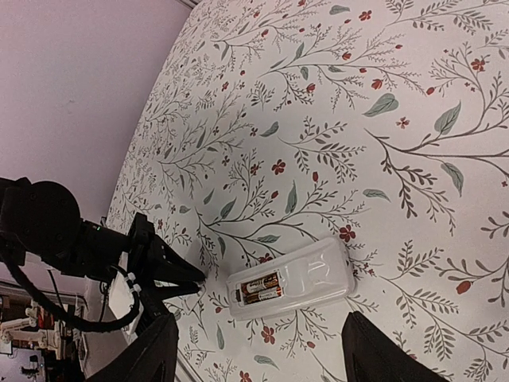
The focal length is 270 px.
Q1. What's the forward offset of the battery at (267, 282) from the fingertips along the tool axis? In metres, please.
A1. 0.111 metres

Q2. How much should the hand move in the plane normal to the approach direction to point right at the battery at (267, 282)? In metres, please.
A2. right by 0.010 metres; down by 0.082 metres

